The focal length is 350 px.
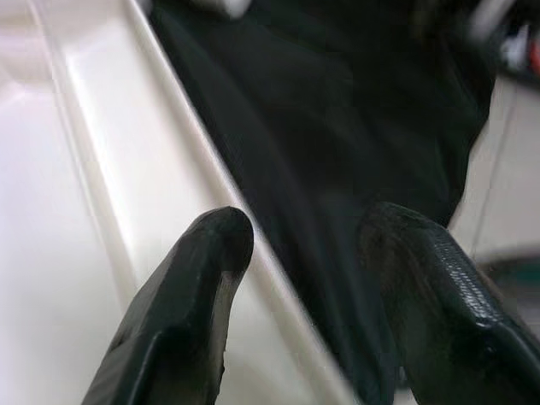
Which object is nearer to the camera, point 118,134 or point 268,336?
point 268,336

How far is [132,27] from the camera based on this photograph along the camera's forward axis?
21.3cm

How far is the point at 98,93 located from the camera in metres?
0.198

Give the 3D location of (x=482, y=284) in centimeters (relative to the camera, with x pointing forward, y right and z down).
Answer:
(6.0, 3.7, 1.4)

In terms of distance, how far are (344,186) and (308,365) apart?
0.098 meters

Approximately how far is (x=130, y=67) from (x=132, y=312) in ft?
0.605

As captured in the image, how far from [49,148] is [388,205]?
0.568ft

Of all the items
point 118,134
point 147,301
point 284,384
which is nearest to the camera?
point 147,301

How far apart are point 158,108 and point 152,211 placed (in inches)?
2.53

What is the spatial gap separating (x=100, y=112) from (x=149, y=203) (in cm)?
6.7

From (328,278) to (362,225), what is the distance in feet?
0.230

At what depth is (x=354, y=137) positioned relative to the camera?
21.5 cm

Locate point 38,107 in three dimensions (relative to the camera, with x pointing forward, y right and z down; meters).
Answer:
(0.191, -0.127, -0.052)

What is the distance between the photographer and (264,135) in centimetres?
21.3

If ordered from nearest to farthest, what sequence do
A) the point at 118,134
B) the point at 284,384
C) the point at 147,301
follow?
the point at 147,301, the point at 284,384, the point at 118,134

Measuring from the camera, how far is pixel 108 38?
0.696ft

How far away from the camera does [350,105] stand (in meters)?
0.228

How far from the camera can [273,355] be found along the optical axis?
0.433 feet

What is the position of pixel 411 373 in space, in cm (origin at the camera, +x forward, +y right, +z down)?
(7.0, 2.8, 3.5)

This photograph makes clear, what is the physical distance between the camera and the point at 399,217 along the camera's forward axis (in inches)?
3.18

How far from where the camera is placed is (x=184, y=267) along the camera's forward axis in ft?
0.219

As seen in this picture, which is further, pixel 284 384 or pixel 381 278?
pixel 284 384

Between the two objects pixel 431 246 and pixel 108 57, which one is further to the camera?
pixel 108 57
